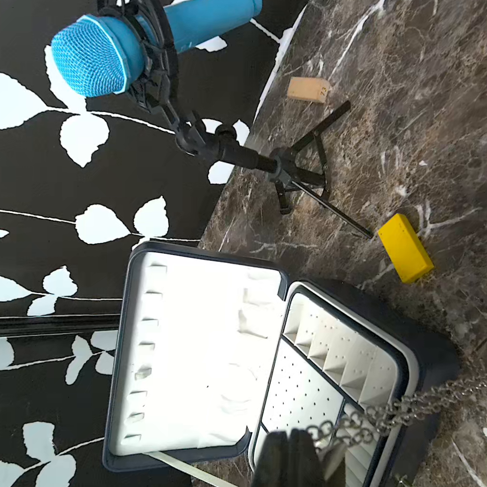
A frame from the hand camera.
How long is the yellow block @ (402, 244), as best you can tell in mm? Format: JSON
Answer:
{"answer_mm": 61}
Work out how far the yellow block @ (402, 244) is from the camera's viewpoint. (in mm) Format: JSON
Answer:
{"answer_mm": 307}
